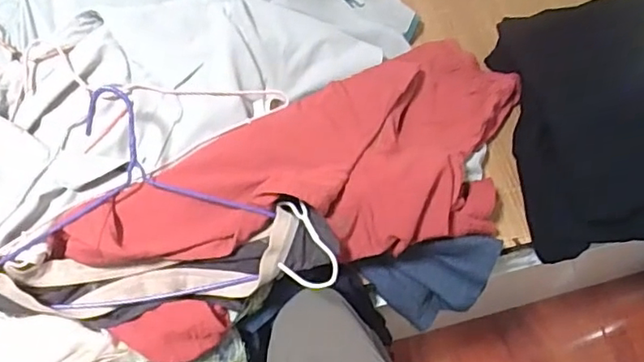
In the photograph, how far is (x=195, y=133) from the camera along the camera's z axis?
0.676 meters

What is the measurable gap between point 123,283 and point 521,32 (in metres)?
0.613

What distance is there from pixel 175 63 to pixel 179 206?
6.95 inches

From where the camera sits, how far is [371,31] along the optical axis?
82.3 centimetres

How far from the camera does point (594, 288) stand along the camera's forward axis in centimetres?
113.9

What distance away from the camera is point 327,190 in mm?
631

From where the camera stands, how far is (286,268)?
605 millimetres

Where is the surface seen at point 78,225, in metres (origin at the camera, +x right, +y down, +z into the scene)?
(-0.252, 0.046, 0.613)

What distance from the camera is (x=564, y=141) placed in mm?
781

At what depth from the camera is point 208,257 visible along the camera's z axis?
2.044 feet

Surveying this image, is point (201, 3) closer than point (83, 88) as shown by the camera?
No

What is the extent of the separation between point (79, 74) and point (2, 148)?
4.59 inches

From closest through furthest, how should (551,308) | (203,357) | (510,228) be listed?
(203,357)
(510,228)
(551,308)

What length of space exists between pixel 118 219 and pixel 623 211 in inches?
23.62

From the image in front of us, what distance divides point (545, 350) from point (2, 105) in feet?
3.094

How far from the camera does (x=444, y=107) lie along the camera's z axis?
0.748m

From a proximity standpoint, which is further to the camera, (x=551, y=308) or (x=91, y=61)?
(x=551, y=308)

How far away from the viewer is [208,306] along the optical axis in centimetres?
62.5

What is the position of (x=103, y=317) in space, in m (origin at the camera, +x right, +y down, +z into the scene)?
(-0.231, 0.145, 0.624)

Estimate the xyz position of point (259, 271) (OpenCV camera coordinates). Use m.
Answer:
(-0.066, 0.095, 0.618)

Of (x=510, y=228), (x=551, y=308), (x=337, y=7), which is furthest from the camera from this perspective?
(x=551, y=308)

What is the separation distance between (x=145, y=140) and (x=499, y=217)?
43.9 centimetres

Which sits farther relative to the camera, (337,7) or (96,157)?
(337,7)
